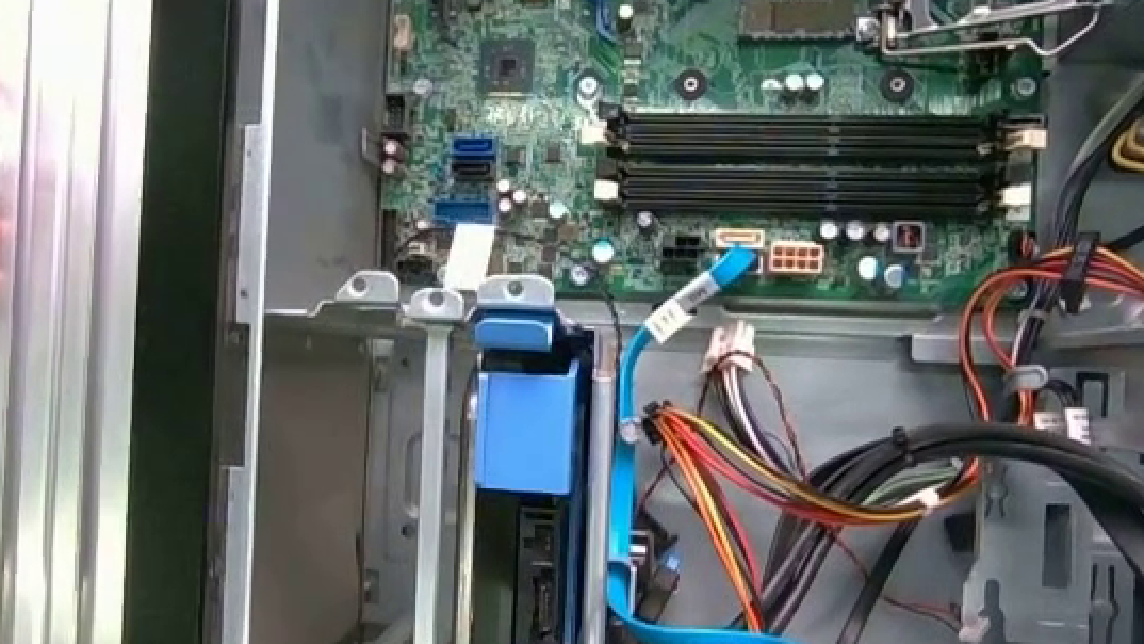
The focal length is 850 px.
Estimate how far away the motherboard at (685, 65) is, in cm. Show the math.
Real size ≈ 24.6 cm
Opposite edges: (391, 57), (1043, 75)
Size in the image = √((1043 - 391)² + (75 - 57)²) = 652 px
Distance from the camera = focal length × real size / size in the image = 850 × 24.6 / 652 = 32.1 cm
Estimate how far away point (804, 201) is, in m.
0.31
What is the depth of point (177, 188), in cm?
18.4
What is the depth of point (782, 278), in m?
0.32
